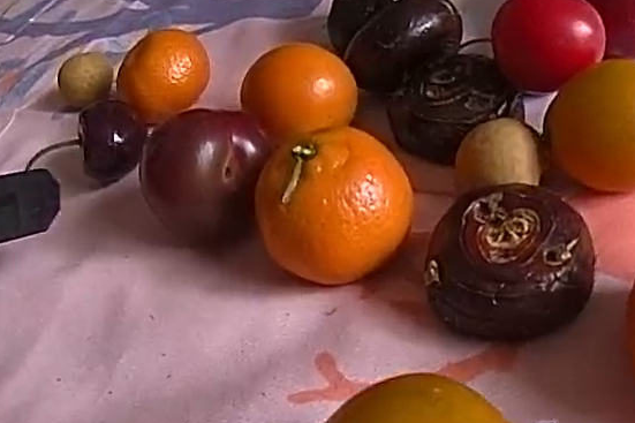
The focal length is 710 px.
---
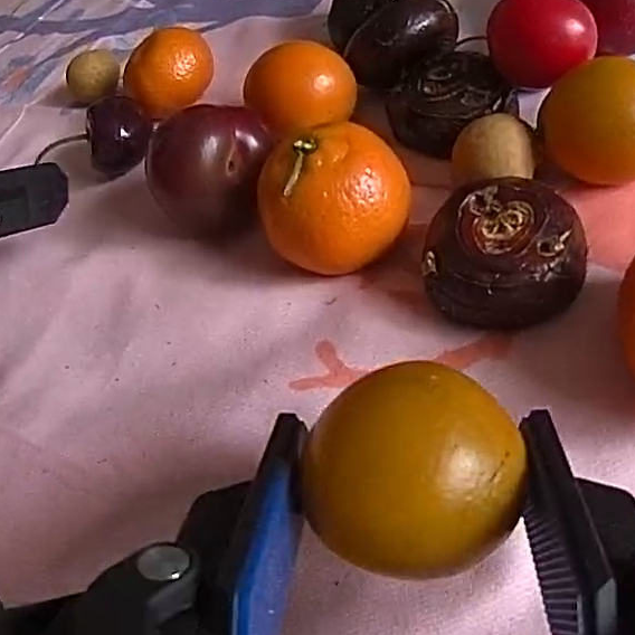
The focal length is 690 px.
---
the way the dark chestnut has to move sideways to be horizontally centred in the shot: left.
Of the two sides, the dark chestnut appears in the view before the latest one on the right.
